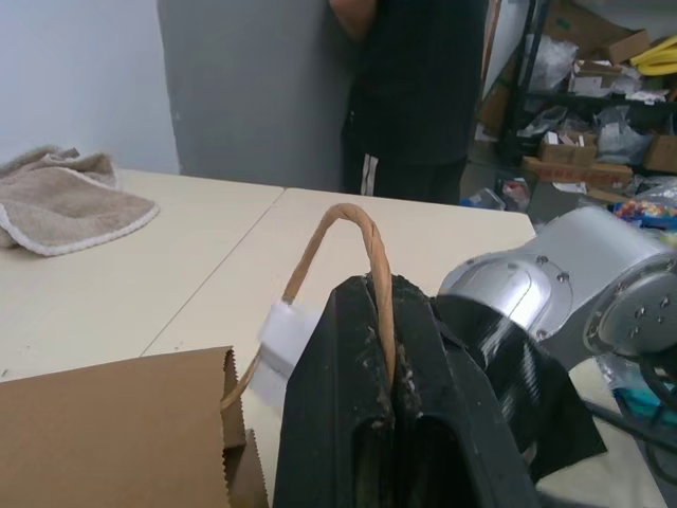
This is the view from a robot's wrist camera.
Along the optical axis, what's the offset from the spot at pixel (x=473, y=339) to the spot at pixel (x=279, y=218), in millimeters? Just the number.
439
Say whether the spot at pixel (x=579, y=308) sits closer to the lens than the person at (x=419, y=96) does. True or false?
true
From this vantage point, how far off is the spot at pixel (x=417, y=355), in millimeters? Just the number.
63
Measure the straight-line distance from the spot at pixel (x=279, y=218) to the person at (x=419, y=96). Use millimeters. Just the number.
451
